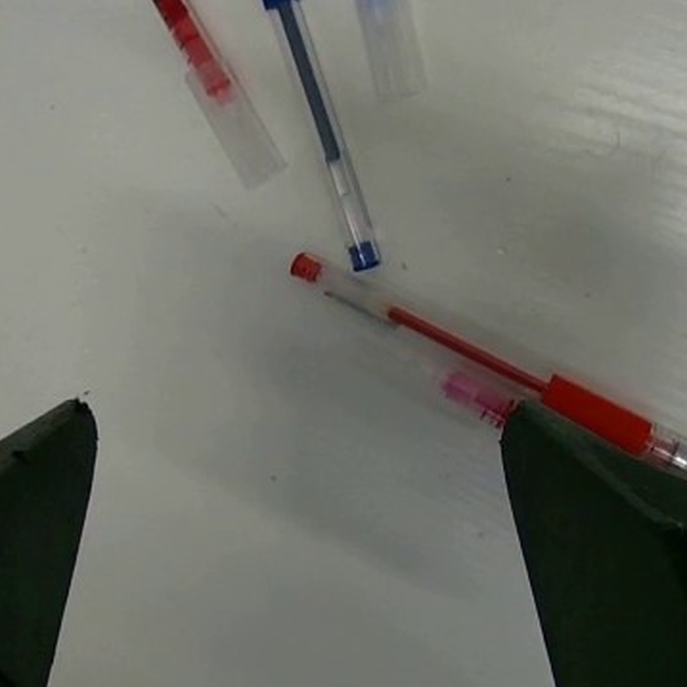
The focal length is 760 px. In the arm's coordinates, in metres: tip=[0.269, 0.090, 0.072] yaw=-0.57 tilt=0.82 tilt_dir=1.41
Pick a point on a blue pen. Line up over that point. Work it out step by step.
Blue pen: at (389, 33)
Where the gripper would land: (414, 348)
Error right in the image ~ -0.007 m
Error up in the image ~ 0.092 m
Image right, in the arm's axes = (cos(yaw), sin(yaw)) = (cos(-0.57), sin(-0.57)) = (0.842, -0.540)
Image up, in the arm's axes = (-sin(yaw), cos(yaw)) = (0.540, 0.842)
Move = error right * image right + error up * image up = -0.007 * (0.842, -0.540) + 0.092 * (0.540, 0.842) = (0.044, 0.081) m
Goal = tip + move = (0.269, 0.090) + (0.044, 0.081) = (0.313, 0.171) m
Length of the move = sqrt(0.044**2 + 0.081**2) = 0.092 m
Lined up before moving (within 0.02 m)? 0.092 >= 0.02, so no
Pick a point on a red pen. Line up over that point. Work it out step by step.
Red pen: at (253, 155)
Where the gripper would land: (414, 348)
Error right in the image ~ -0.051 m
Error up in the image ~ 0.059 m
Image right, in the arm's axes = (cos(yaw), sin(yaw)) = (cos(-0.57), sin(-0.57)) = (0.842, -0.540)
Image up, in the arm's axes = (-sin(yaw), cos(yaw)) = (0.540, 0.842)
Move = error right * image right + error up * image up = -0.051 * (0.842, -0.540) + 0.059 * (0.540, 0.842) = (-0.011, 0.077) m
Goal = tip + move = (0.269, 0.090) + (-0.011, 0.077) = (0.258, 0.167) m
Length of the move = sqrt((-0.011)**2 + 0.077**2) = 0.078 m
Lined up before moving (within 0.02 m)? 0.078 >= 0.02, so no
